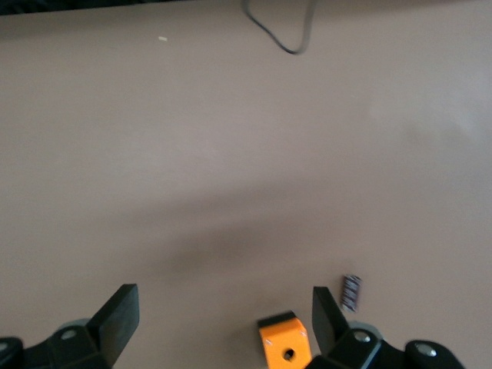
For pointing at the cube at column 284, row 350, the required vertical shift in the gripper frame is down.
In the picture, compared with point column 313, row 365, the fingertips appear higher.
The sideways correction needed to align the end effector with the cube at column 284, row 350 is 73mm right.
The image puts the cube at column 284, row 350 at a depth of 490mm.
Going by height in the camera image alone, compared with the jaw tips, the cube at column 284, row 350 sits lower.
